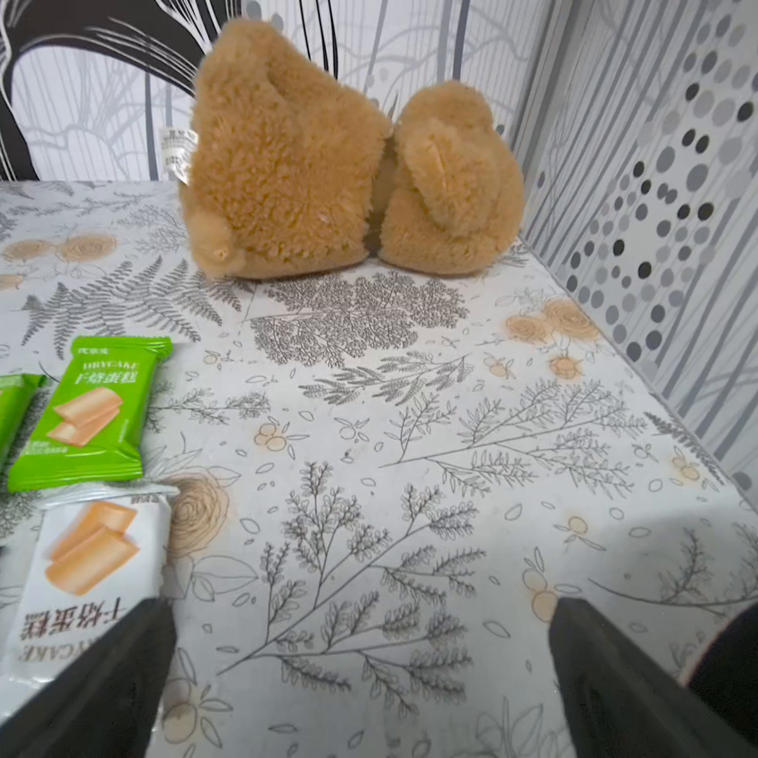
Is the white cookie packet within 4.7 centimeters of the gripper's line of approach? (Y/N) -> N
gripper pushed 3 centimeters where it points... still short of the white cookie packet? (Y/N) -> Y
